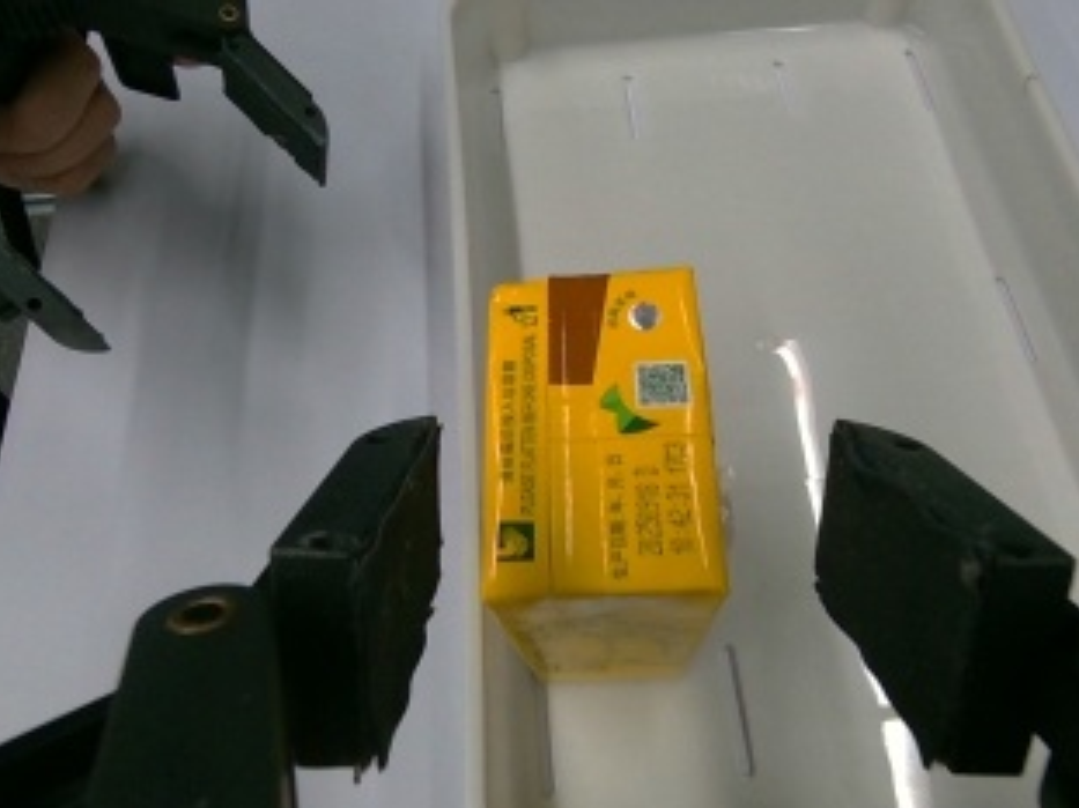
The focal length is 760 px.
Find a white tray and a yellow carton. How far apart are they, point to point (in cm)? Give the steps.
White tray: at (796, 147), depth ≈ 30.3 cm
Yellow carton: at (601, 514), depth ≈ 12.7 cm
Offset in the image plane ≈ 15.3 cm
Depth offset = 30.3 - 12.7 = 17.6 cm
Distance = sqrt(offset in the image plane^2 + depth offset^2) = sqrt(15.3^2 + 17.6^2) = 23.3 cm
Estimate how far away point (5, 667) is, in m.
0.229
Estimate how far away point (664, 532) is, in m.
0.125
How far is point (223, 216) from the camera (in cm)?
30.1
